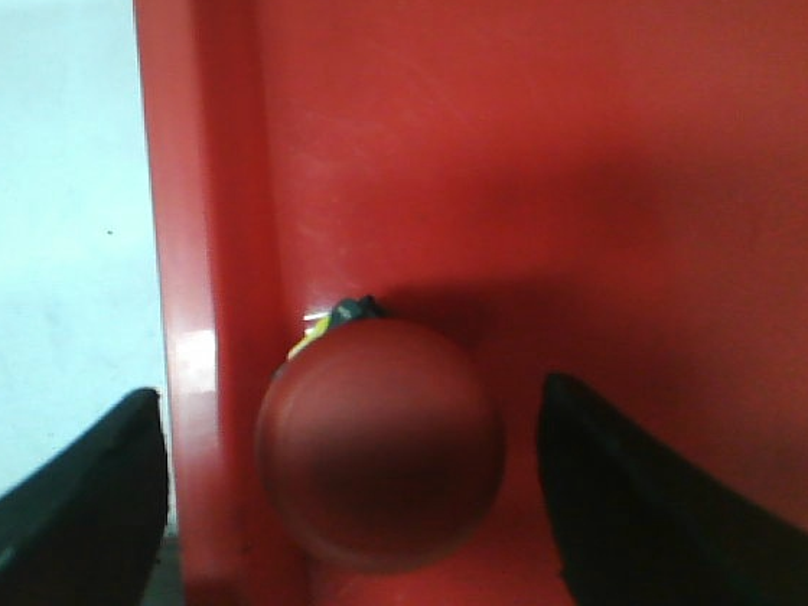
**I'm curious how wide the red button is. I need it in inches. Return JSON.**
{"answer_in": 1.4}

**Which is farther away in this picture, the red button or the red tray? Return JSON.**
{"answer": "red tray"}

**Could you work out the distance between the red button at pixel (380, 449) and the red tray at pixel (540, 130) (inches)? Return JSON.**
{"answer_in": 4.2}

